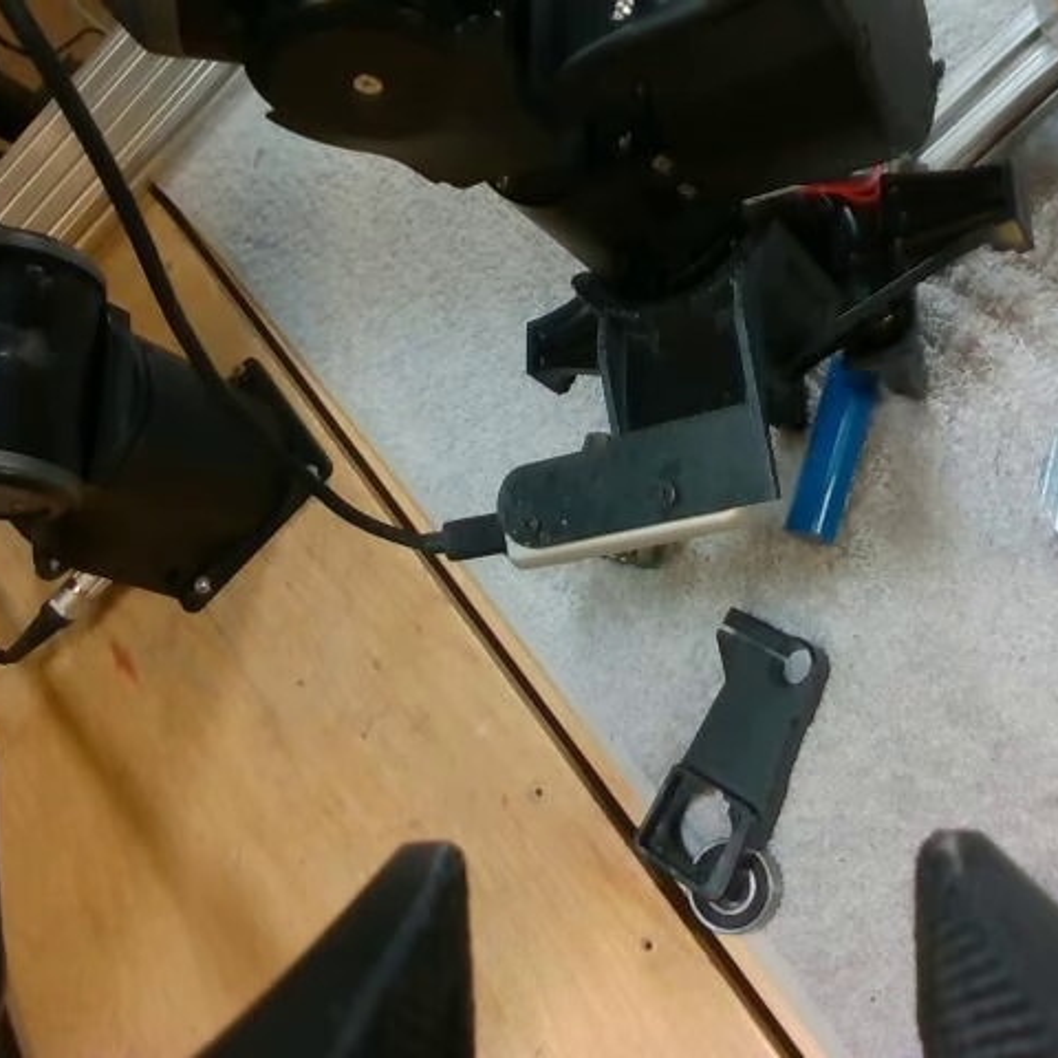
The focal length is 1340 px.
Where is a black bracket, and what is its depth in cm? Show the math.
Pixel: (741, 759)
Edges: (684, 885), (785, 633)
Span in pixels = √((785 − 684)² + (885 − 633)²) = 271 px
Physical span ≈ 9.2 cm
Depth = focal length × physical span ÷ span in pixels = 1340 × 9.2 ÷ 271 = 45.5 cm
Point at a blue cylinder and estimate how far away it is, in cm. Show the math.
Pixel: (849, 397)
Edges: (810, 540), (857, 372)
Span in pixels = √((857 − 810)² + (540 − 372)²) = 174 px
Physical span ≈ 6.1 cm
Depth = focal length × physical span ÷ span in pixels = 1340 × 6.1 ÷ 174 = 47.0 cm
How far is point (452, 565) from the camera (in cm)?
54.6
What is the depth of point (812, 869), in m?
0.449
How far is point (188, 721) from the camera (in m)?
0.586
